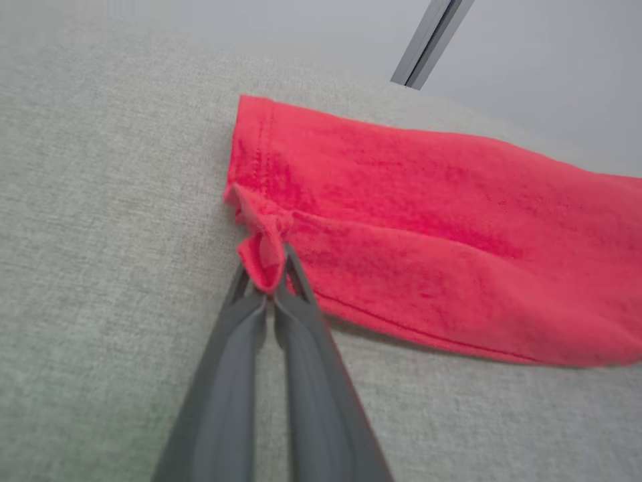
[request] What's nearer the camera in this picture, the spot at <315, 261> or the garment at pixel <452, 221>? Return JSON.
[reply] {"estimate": "spot at <315, 261>"}
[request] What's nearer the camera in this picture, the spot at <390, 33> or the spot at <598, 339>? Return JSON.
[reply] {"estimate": "spot at <598, 339>"}
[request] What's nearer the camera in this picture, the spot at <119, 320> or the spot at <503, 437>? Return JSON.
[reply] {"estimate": "spot at <119, 320>"}
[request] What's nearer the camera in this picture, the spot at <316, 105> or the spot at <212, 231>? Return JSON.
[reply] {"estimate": "spot at <212, 231>"}
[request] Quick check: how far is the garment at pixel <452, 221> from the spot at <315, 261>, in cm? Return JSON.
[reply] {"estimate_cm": 7.9}
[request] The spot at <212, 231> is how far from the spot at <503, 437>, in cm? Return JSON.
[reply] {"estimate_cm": 13.3}
